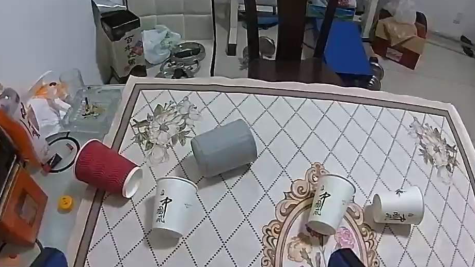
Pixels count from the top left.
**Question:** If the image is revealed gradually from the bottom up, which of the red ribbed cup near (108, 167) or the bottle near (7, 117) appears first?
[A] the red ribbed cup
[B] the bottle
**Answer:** A

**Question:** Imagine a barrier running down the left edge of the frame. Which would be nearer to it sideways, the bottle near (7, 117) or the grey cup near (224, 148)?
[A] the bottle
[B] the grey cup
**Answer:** A

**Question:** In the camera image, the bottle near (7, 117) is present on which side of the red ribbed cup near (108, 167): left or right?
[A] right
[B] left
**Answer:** B

